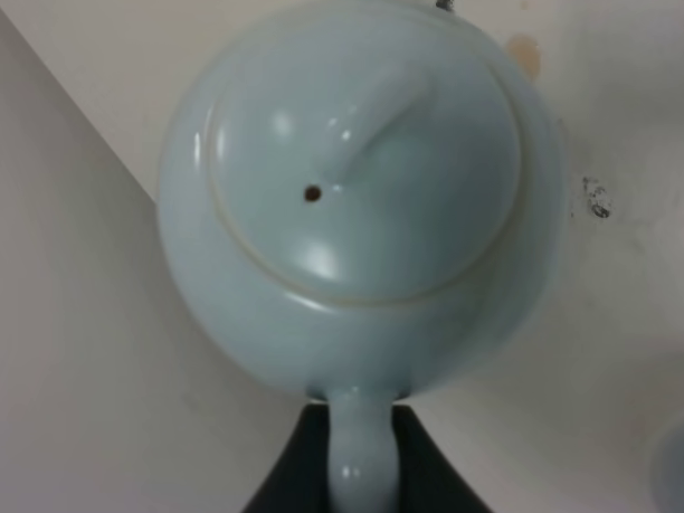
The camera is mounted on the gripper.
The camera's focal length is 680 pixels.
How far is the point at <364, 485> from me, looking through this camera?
That's 0.092 m.

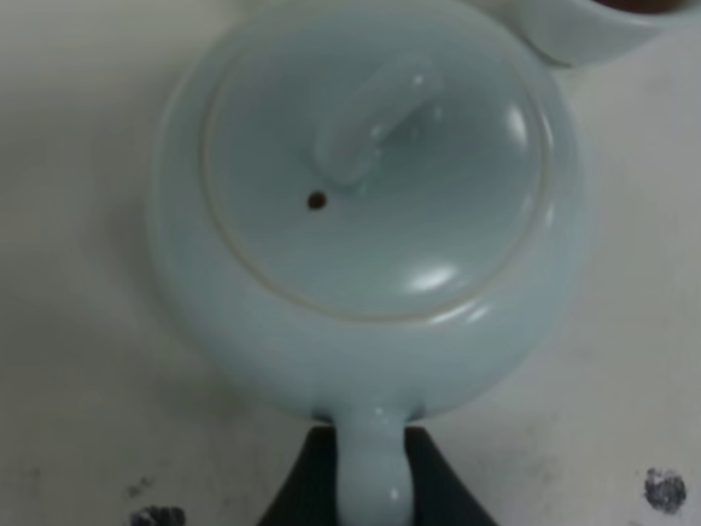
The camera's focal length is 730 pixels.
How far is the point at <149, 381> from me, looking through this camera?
That's 0.162 m.

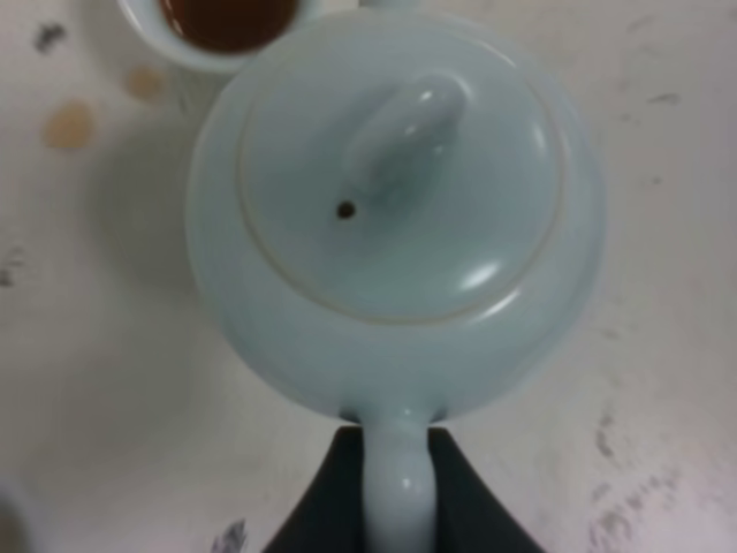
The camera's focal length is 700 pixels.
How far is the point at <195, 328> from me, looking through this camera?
That's 0.224 m.

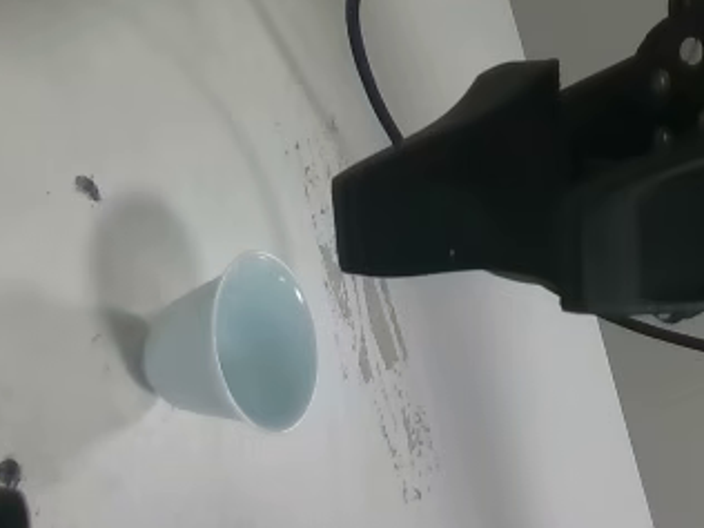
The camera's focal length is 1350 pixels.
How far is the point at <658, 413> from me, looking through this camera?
That's 1.031 m.

